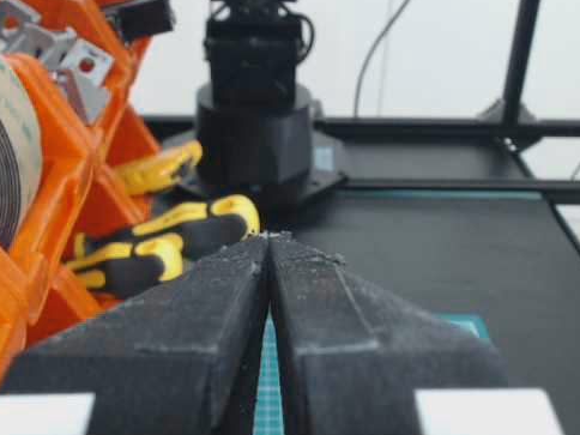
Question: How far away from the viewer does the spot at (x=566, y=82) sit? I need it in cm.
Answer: Roughly 219.6 centimeters from the viewpoint.

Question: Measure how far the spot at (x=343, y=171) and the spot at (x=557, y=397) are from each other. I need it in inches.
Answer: ~13.7 inches

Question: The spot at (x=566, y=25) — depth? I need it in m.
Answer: Maybe 2.110 meters.

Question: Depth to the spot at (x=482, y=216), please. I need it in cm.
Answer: Somewhere near 79.2 centimeters.

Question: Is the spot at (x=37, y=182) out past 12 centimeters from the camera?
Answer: Yes

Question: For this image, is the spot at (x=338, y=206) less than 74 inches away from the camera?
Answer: Yes

